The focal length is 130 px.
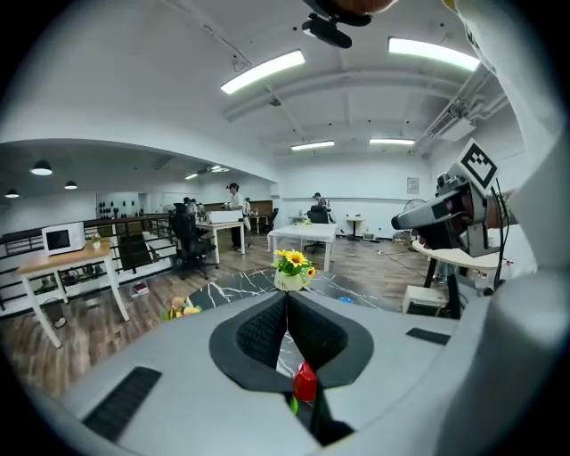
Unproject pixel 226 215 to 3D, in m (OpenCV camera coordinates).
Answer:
(-1.302, -0.242, 2.865)

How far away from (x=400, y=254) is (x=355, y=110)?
3.973 meters

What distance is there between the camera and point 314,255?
3.161 metres

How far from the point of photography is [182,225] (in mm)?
1641

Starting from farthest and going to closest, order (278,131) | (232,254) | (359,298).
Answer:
1. (278,131)
2. (232,254)
3. (359,298)

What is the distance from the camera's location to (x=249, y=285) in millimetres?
580

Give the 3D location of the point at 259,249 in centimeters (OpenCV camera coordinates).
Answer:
(-66.8, 61.1, 349.0)

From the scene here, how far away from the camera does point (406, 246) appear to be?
138.54 inches

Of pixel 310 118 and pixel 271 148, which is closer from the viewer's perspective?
pixel 310 118

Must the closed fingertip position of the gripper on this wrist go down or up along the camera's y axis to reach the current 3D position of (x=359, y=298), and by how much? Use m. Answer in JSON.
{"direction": "down", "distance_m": 0.238}

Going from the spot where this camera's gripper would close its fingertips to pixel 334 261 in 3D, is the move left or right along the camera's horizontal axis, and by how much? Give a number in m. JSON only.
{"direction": "right", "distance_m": 1.089}

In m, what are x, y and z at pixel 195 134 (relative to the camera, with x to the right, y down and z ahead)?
(-1.874, -1.951, 2.180)

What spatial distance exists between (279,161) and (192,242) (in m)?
4.974

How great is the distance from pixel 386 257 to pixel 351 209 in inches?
95.22

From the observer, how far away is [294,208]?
5.592 m

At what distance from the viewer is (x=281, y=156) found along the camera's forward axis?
5.047 metres

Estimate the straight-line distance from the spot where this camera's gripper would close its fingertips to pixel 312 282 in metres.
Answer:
0.562

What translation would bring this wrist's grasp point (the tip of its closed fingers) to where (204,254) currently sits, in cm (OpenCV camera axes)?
(-128.3, 38.4, 181.6)

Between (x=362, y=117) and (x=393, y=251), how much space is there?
385.4 cm

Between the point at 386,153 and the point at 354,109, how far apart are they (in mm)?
2395

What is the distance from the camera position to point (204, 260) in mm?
2499

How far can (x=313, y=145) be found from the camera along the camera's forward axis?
3527mm

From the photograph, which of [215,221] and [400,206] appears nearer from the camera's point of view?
[215,221]

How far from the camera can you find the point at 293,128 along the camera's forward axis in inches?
144.45

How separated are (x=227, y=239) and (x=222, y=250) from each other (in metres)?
1.339

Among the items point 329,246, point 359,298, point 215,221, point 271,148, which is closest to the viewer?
point 359,298

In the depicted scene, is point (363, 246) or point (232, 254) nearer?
point (232, 254)
